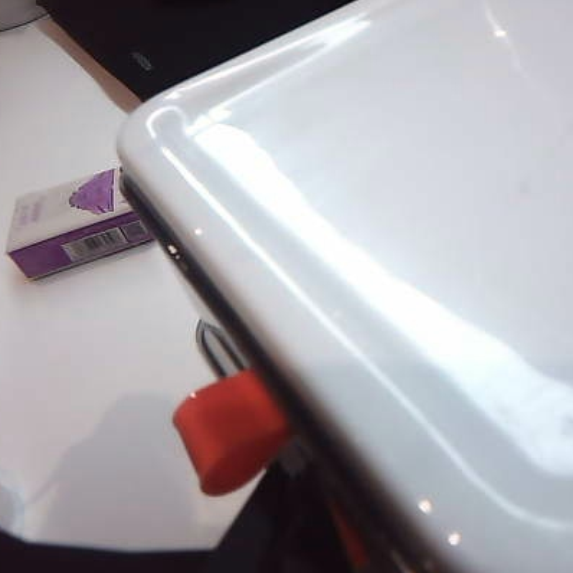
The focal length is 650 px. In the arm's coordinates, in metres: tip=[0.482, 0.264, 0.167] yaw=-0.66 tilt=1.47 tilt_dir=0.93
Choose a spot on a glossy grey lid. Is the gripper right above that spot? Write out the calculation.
Glossy grey lid: at (533, 212)
Going straight down, the gripper lands at: (294, 491)
Error right in the picture ≈ 0.038 m
Error up in the picture ≈ 0.023 m
Picture right, in the arm's axes = (cos(yaw), sin(yaw)) = (cos(-0.66), sin(-0.66)) = (0.790, -0.613)
Picture up, in the arm's axes = (-sin(yaw), cos(yaw)) = (0.613, 0.790)
Move = error right * picture right + error up * picture up = 0.038 * (0.790, -0.613) + 0.023 * (0.613, 0.790) = (0.044, -0.005) m
Goal = tip + move = (0.482, 0.264) + (0.044, -0.005) = (0.526, 0.259) m
Distance to move = sqrt(0.044^2 + (-0.005)^2) = 0.044 m
Lined up (within 0.02 m)? 0.044 >= 0.02, so no
